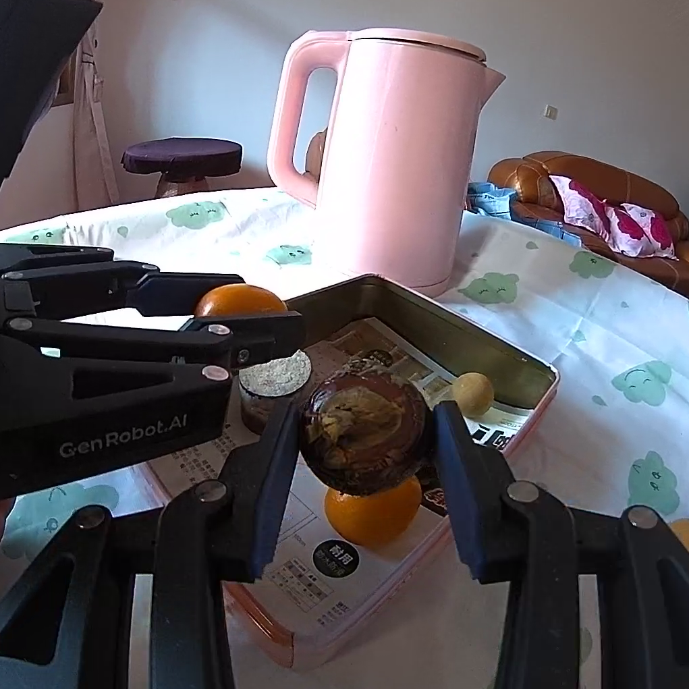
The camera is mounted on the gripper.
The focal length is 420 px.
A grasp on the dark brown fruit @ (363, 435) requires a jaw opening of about 0.04 m.
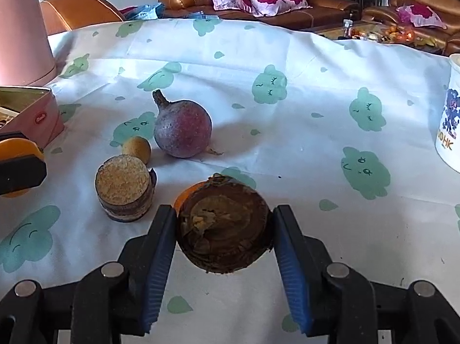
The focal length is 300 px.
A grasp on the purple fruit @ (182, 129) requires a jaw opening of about 0.05 m.
